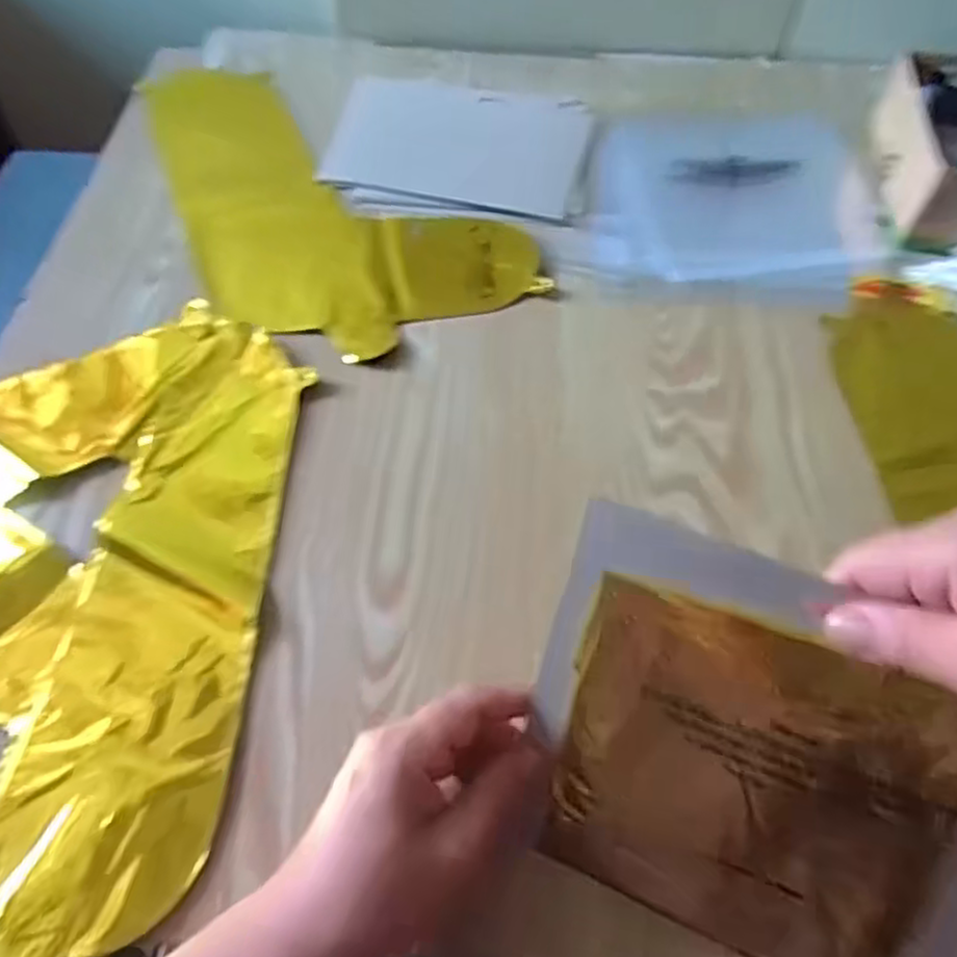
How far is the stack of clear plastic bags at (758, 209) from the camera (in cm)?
63.8
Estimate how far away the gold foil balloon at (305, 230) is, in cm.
59.0
